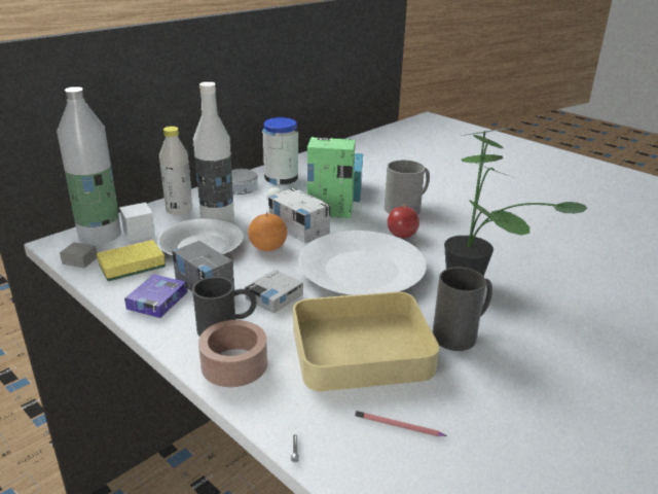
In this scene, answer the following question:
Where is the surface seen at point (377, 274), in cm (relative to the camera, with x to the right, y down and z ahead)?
(9.4, 5.3, 121.2)

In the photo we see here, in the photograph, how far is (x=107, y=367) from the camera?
1.733m

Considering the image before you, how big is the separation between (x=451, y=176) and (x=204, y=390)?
97.3 centimetres

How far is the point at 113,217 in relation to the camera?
130.2cm

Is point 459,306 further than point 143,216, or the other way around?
point 143,216

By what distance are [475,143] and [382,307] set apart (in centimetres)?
95.6

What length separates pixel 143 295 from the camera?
1.096 meters

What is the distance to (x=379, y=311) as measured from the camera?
1094mm

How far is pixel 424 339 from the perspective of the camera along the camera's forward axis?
101.6 cm

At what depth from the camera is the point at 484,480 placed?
2.601 ft

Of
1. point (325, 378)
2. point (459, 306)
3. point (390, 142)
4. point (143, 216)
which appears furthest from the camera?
point (390, 142)

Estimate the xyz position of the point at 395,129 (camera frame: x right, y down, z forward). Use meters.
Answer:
(0.210, -0.372, 1.982)

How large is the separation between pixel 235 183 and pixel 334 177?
27.0cm

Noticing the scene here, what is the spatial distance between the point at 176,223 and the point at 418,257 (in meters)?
0.543

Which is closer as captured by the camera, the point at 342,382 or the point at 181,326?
the point at 342,382

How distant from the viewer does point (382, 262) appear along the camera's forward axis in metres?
1.250

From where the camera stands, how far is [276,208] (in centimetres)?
135.7
